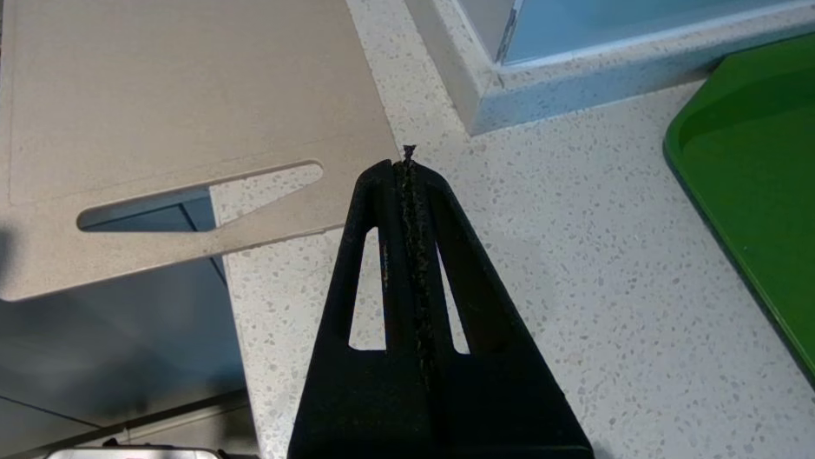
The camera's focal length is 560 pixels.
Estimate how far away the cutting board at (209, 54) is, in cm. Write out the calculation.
Real size ≈ 24.8 cm
Edges: (0, 102), (352, 22)
Size in pixels = √((352 - 0)² + (102 - 22)²) = 361 px
Depth = focal length · real size / size in pixels = 560 · 24.8 / 361 = 38.5 cm
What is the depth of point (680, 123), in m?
0.35
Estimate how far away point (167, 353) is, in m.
0.70
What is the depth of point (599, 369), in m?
0.29
